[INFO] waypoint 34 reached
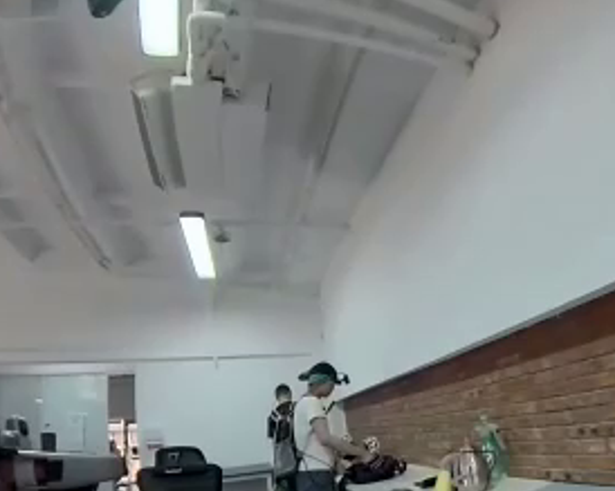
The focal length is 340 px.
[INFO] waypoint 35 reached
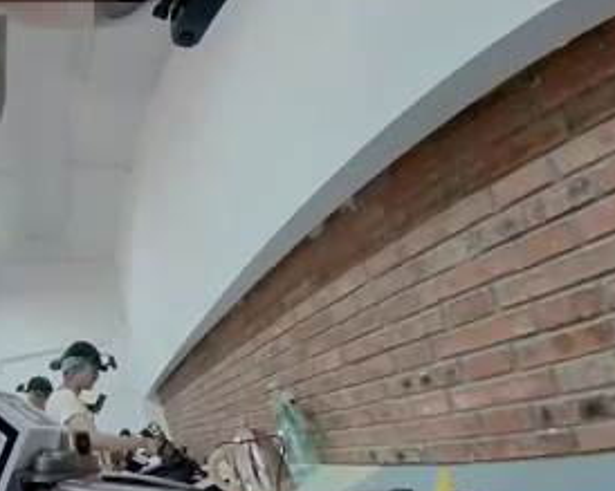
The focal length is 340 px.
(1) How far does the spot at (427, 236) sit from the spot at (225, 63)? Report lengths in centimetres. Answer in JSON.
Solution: {"result_cm": 100}
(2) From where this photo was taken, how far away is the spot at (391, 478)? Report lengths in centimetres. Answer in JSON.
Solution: {"result_cm": 65}
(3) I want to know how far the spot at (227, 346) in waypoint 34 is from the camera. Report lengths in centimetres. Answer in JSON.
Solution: {"result_cm": 448}
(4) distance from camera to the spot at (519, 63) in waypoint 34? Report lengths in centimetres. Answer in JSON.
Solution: {"result_cm": 120}
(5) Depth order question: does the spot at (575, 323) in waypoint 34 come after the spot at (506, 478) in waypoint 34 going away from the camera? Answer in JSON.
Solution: {"result": false}
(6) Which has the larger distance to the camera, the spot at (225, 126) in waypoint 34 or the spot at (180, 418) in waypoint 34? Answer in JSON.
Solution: {"result": "spot at (180, 418) in waypoint 34"}
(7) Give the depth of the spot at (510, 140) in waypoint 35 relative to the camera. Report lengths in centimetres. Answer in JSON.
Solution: {"result_cm": 52}
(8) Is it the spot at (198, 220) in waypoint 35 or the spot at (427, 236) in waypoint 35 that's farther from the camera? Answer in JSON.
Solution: {"result": "spot at (198, 220) in waypoint 35"}
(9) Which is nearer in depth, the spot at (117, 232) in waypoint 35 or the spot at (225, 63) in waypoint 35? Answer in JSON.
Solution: {"result": "spot at (225, 63) in waypoint 35"}
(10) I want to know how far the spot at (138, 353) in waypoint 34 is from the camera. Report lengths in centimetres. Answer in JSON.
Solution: {"result_cm": 435}
